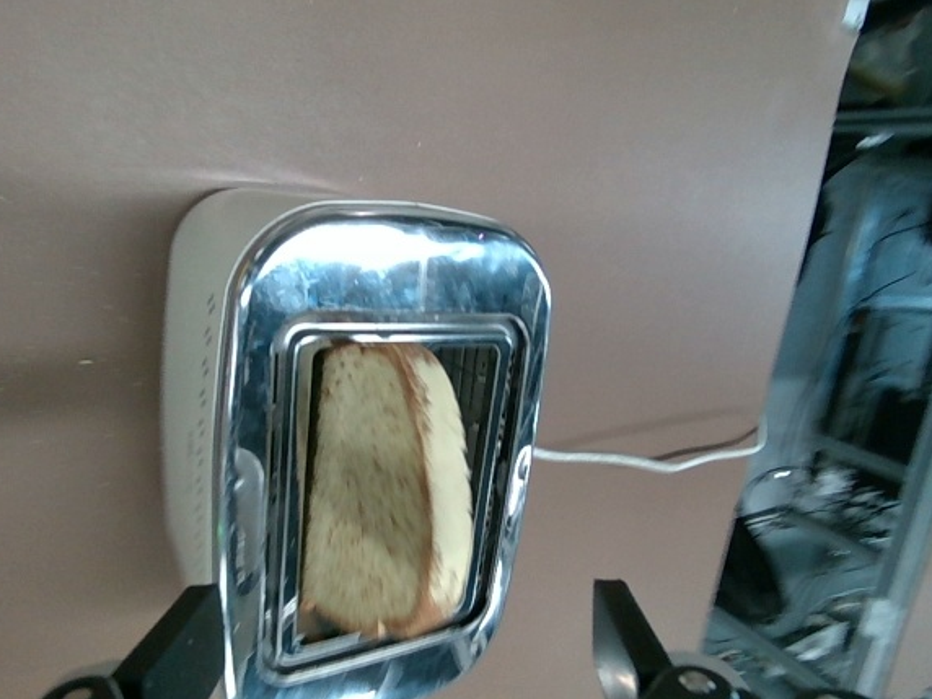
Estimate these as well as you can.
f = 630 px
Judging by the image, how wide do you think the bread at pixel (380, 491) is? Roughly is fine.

Around 7 centimetres across.

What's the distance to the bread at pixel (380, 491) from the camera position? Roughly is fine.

Close to 25 centimetres.

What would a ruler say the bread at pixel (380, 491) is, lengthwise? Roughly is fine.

Looks like 12 centimetres.

